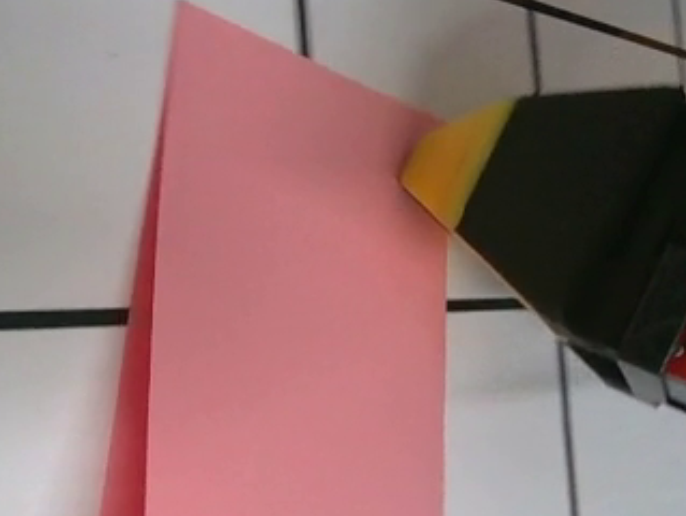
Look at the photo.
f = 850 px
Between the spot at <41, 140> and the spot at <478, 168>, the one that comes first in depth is the spot at <41, 140>.
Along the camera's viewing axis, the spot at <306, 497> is 20.6 centimeters out.
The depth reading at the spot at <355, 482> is 21.6 centimeters.
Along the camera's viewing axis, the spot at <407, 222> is 24.1 centimeters out.
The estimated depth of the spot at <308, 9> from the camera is 22.6 centimeters.
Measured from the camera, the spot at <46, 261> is 16.9 centimeters away.
